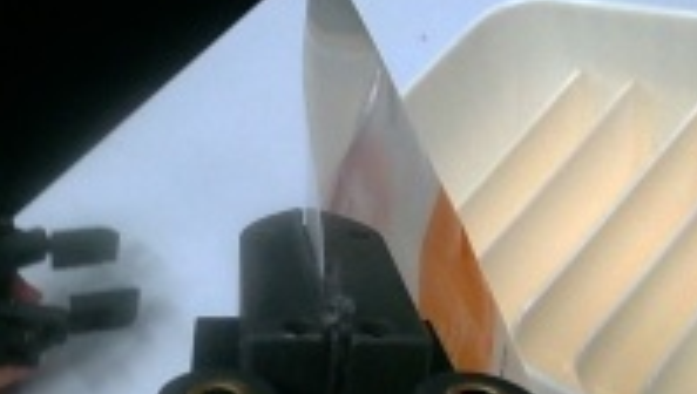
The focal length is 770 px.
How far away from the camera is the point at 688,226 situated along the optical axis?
0.936ft

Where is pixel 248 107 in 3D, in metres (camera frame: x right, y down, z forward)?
(-0.074, -0.065, 0.557)

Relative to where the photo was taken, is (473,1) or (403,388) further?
(473,1)

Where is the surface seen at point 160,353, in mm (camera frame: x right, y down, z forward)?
(-104, 87, 411)

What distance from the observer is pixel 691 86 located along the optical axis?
32.7cm

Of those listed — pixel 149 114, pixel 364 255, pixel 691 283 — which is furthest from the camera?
pixel 149 114

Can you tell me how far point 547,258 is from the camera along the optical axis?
324 millimetres

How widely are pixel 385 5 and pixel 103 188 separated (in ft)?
0.811

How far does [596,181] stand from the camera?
33.6 cm

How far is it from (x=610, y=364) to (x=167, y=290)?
10.33 inches

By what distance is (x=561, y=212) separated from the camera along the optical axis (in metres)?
0.326

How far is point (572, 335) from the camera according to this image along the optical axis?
0.952 feet

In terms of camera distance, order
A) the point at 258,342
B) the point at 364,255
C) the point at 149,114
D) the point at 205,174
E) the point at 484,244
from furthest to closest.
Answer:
the point at 149,114 → the point at 205,174 → the point at 484,244 → the point at 364,255 → the point at 258,342

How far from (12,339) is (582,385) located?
0.264 m

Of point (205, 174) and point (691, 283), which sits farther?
point (205, 174)

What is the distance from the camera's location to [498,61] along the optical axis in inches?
14.68

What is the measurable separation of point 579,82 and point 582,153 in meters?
0.043

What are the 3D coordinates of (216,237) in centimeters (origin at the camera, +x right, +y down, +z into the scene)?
(-8.2, 2.5, 46.7)

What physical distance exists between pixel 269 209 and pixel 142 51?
0.818m

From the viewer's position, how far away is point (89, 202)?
542 mm

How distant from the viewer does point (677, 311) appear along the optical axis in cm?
28.9

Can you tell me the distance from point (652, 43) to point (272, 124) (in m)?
0.265

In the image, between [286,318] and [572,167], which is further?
[572,167]
